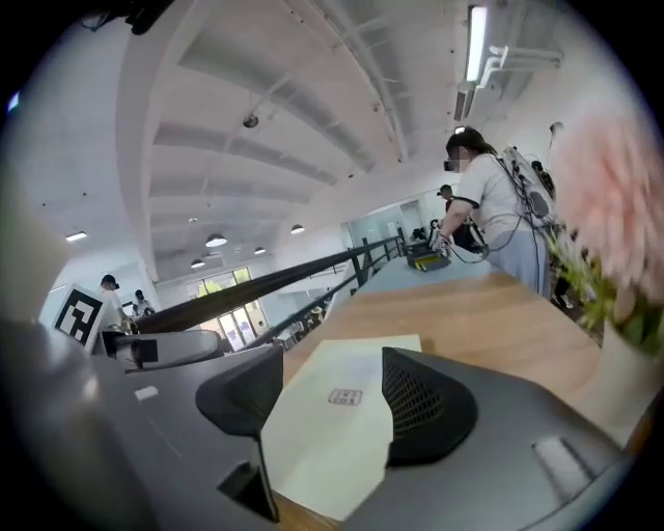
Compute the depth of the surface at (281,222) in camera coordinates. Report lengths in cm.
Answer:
731.6
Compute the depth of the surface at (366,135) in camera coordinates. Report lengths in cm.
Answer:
314.0
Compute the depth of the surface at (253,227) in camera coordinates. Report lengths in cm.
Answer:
651.1
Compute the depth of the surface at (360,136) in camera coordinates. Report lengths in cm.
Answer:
315.4
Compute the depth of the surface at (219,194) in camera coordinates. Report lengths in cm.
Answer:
349.7
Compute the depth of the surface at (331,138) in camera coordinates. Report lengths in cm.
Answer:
292.9
